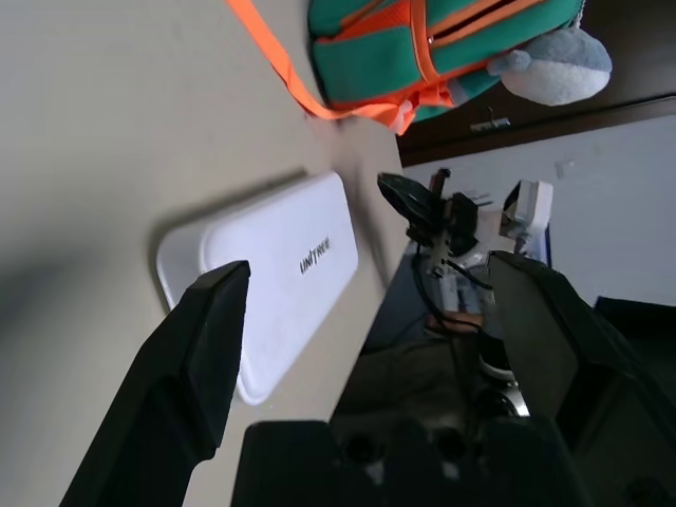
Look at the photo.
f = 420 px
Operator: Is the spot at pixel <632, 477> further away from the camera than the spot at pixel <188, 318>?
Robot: No.
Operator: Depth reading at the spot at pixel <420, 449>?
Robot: 5.8 centimetres.
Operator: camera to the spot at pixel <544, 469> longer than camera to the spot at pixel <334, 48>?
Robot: No.
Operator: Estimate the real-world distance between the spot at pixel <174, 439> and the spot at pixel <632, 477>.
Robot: 8.1 centimetres.
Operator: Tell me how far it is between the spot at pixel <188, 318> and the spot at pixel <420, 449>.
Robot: 5.7 centimetres.
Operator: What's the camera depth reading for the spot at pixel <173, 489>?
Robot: 8.0 centimetres.
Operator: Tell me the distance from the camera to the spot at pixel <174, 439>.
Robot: 8.1 centimetres.
